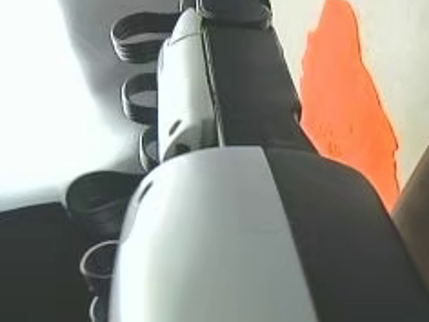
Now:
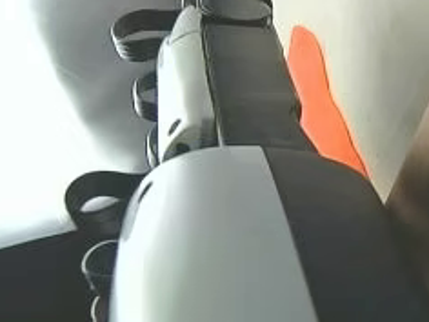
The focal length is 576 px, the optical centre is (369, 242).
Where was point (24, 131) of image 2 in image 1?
[35, 94]
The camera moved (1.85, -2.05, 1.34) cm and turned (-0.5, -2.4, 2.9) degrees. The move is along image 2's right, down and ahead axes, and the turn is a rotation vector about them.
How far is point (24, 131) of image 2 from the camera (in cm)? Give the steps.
Same point in image 1: (35, 94)
Lens distortion: too large to triangulate
Depth ≈ 42.0 cm
